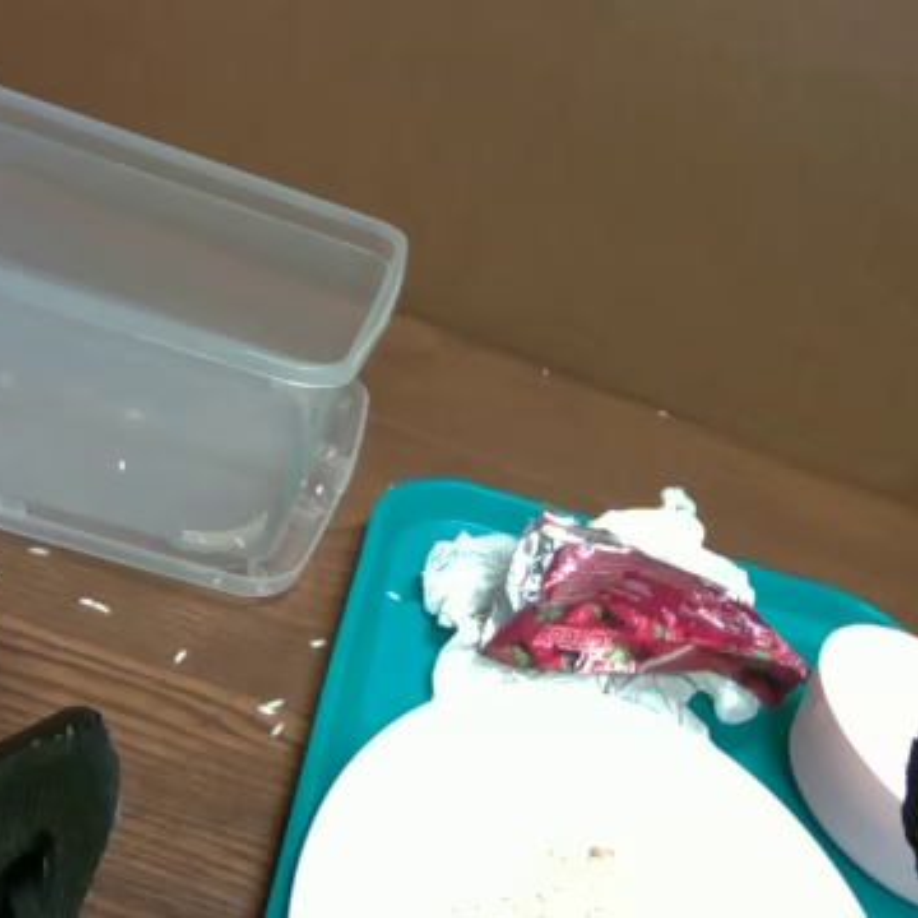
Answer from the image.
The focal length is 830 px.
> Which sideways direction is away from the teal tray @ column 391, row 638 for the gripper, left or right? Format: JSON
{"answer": "right"}
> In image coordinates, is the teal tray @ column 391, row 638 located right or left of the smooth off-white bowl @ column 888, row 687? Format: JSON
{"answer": "left"}
